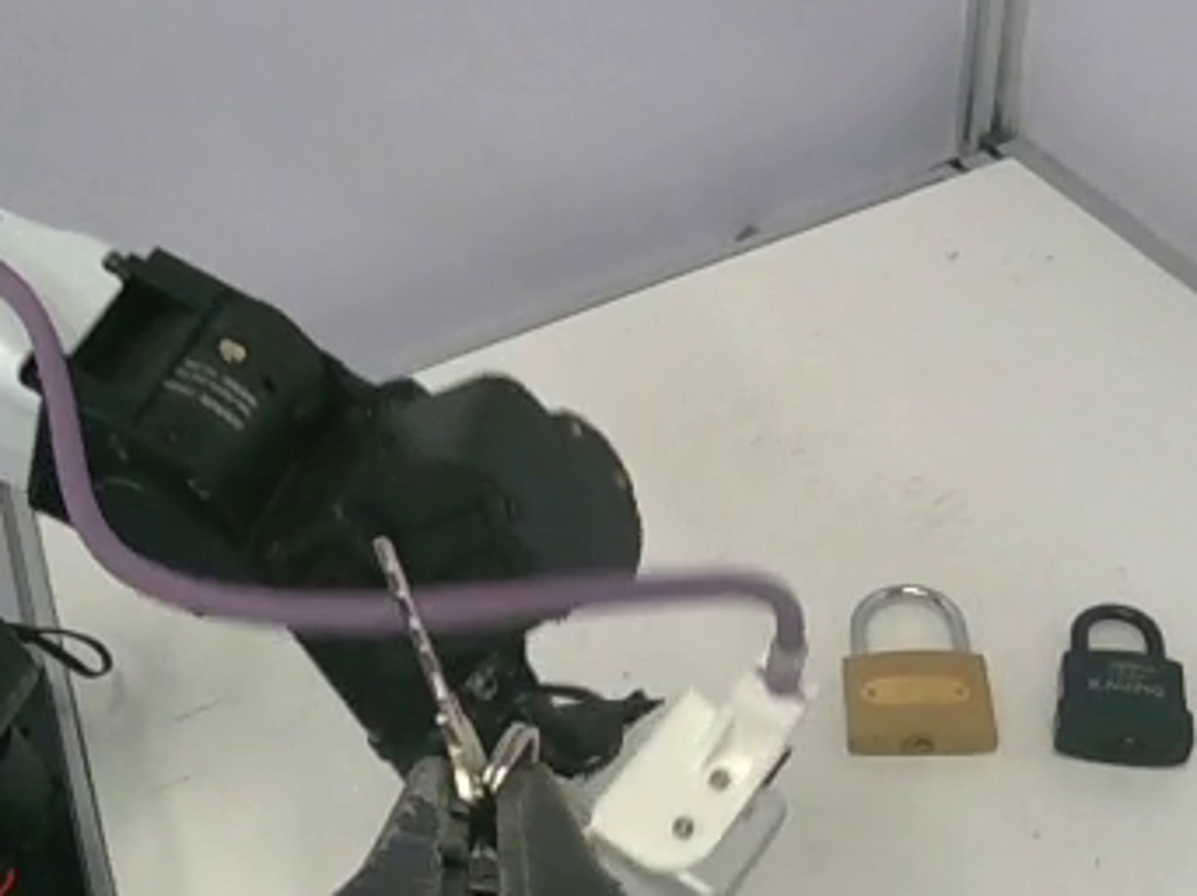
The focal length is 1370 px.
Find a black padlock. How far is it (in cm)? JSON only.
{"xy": [1121, 698], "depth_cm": 61.1}
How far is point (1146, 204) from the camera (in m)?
0.877
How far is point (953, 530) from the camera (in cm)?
72.5
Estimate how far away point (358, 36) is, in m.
0.802
